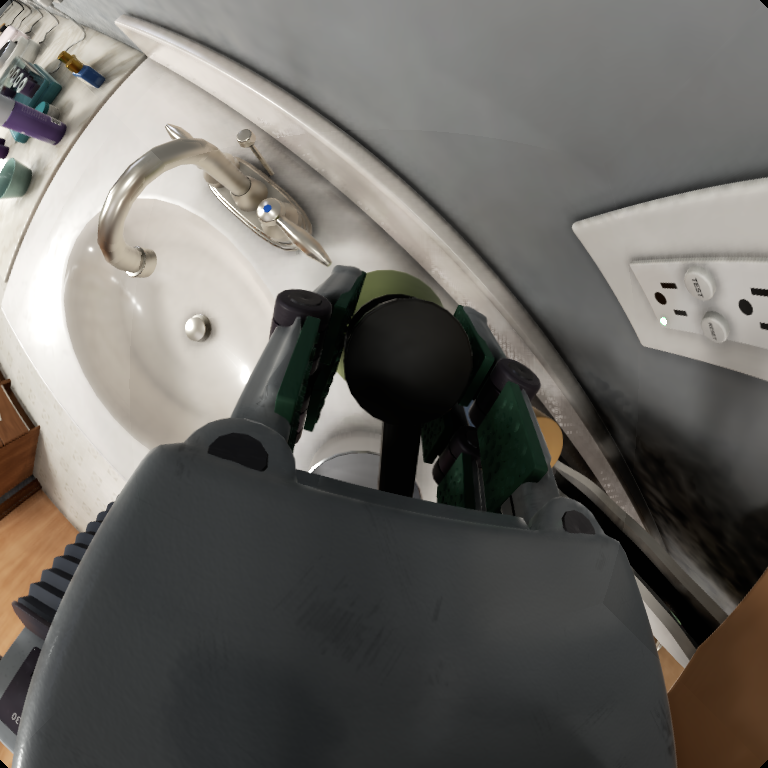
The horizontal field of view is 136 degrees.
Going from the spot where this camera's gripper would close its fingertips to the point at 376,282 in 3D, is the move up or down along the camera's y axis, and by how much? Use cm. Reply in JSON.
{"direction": "up", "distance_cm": 4.0}

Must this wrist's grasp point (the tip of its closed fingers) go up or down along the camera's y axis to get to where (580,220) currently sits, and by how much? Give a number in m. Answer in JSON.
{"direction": "up", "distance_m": 0.062}

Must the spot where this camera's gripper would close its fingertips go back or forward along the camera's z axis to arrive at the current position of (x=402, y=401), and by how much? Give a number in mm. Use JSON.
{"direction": "back", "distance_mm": 34}

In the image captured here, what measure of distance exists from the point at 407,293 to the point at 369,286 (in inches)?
0.78

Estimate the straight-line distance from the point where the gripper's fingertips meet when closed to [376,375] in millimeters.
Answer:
38

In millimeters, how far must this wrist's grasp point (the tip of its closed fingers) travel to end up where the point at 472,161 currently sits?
115

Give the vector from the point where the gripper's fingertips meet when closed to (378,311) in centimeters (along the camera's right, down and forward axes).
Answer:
(-0.5, -0.9, -4.1)

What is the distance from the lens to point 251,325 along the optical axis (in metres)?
0.46

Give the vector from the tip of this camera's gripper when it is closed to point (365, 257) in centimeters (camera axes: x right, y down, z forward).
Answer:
(-2.4, -12.8, 20.8)

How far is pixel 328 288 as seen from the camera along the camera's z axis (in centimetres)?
9.8

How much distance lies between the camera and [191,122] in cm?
27.0

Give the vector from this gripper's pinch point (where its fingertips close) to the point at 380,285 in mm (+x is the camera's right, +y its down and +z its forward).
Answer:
(-5, -37, 24)

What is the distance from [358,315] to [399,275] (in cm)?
5.5

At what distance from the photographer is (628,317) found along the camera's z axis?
0.414ft

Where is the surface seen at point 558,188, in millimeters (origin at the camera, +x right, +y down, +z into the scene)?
(75, -83, 107)

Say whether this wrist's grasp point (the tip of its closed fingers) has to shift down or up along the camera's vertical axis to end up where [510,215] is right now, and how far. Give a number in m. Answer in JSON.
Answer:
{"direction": "up", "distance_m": 0.085}

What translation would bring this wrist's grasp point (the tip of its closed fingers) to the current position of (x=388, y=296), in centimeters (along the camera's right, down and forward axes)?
(-0.2, -2.3, -0.7)

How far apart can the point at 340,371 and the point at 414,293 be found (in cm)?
5.8

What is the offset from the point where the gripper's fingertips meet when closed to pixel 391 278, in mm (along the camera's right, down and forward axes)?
(0, -43, 30)

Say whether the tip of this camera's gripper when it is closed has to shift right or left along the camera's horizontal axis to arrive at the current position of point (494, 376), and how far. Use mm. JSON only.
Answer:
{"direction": "right", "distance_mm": 29}
